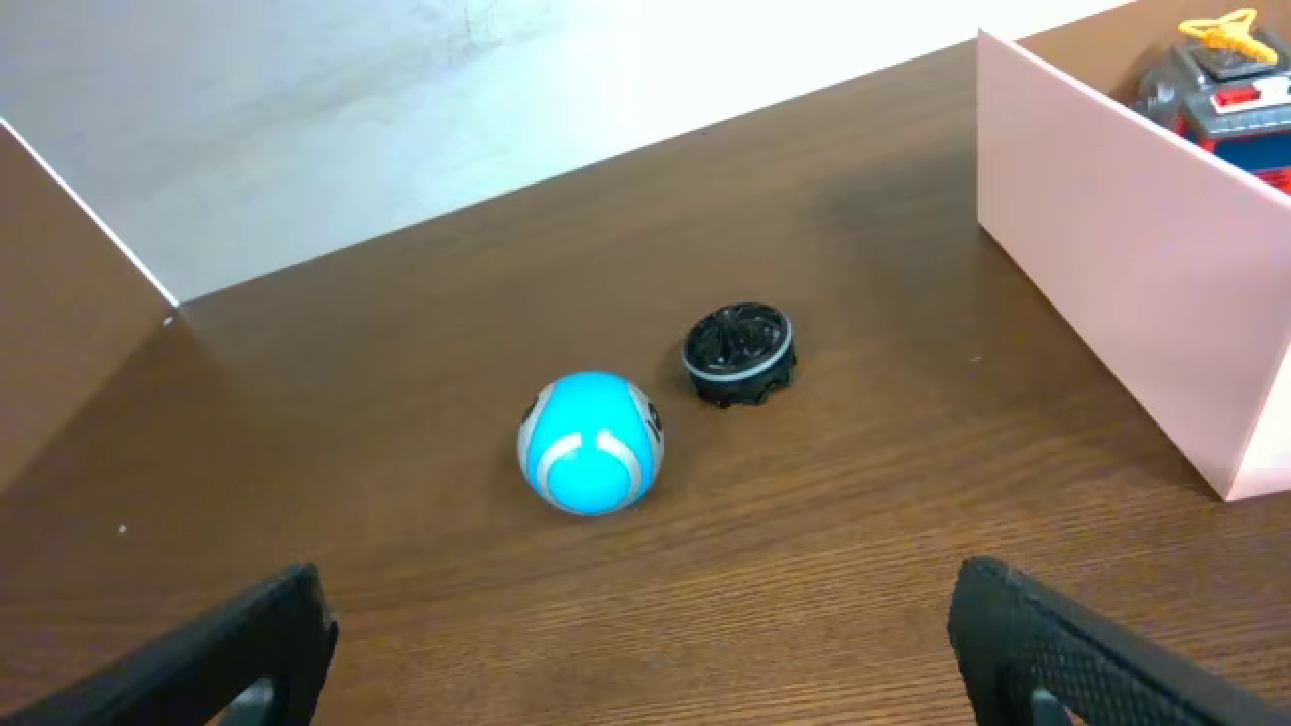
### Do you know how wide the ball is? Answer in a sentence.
The breadth of the ball is about 58 millimeters.

